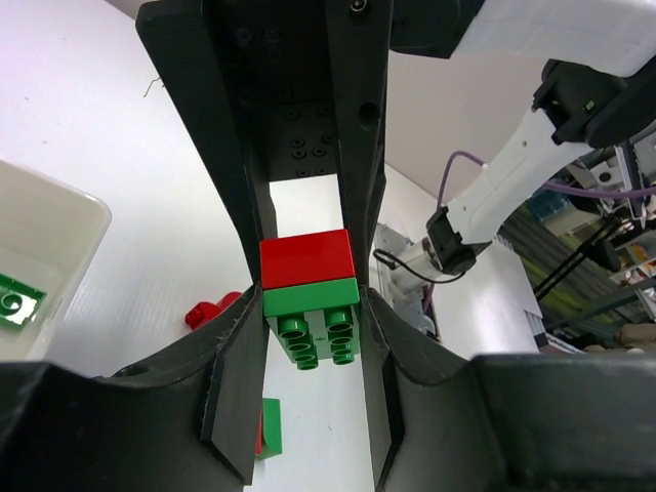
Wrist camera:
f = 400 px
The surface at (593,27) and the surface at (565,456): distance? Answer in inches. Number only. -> 13.4
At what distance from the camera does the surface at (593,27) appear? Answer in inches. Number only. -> 10.8
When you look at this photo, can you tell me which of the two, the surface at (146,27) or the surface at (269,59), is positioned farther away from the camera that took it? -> surface at (269,59)
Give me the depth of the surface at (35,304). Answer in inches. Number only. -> 12.0
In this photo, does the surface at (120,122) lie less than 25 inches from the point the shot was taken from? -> yes
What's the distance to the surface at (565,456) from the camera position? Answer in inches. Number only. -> 1.1
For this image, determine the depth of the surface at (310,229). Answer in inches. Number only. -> 23.3
